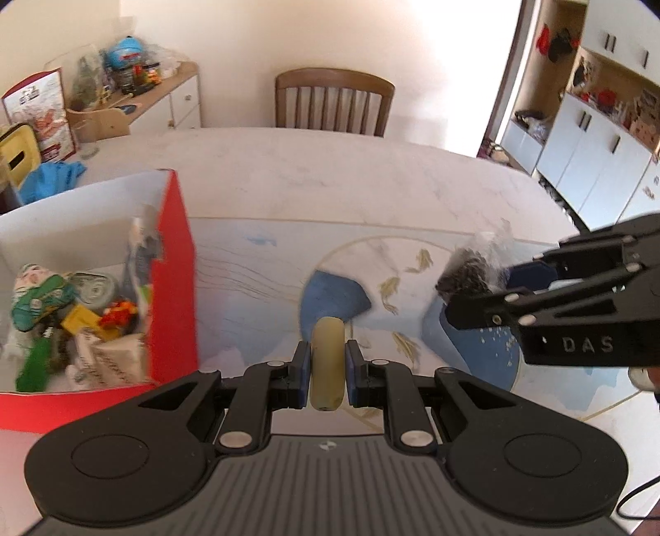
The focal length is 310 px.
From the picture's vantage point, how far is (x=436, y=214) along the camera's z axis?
43.0cm

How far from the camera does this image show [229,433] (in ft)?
0.203

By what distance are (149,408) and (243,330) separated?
204 millimetres

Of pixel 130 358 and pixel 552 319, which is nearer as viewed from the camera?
pixel 552 319

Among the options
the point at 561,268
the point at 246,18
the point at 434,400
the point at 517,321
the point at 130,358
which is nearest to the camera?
the point at 434,400

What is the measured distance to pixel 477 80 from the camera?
1026 mm

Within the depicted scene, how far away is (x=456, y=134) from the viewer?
124.1cm

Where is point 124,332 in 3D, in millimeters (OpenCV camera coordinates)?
(-171, 49, 219)

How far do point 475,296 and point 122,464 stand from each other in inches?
6.56

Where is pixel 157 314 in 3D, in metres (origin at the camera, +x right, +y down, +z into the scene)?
(-0.097, 0.023, 0.159)

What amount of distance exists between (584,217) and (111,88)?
2.784m

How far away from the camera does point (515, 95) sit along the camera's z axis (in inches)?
86.52

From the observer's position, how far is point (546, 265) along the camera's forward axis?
149mm

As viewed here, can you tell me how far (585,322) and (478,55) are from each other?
138.0 centimetres

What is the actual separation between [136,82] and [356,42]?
2.653 ft

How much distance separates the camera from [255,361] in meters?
0.256

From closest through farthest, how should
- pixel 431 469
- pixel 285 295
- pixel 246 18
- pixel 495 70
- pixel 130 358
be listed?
pixel 431 469 < pixel 130 358 < pixel 285 295 < pixel 246 18 < pixel 495 70

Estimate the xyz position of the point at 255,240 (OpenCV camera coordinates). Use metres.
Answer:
(-0.083, -0.040, 0.355)

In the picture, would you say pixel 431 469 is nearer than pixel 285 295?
Yes

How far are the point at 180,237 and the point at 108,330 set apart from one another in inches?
4.26

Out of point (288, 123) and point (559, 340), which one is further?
point (288, 123)

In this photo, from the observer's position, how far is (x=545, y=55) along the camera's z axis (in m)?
1.773

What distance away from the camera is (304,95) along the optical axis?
3.386ft
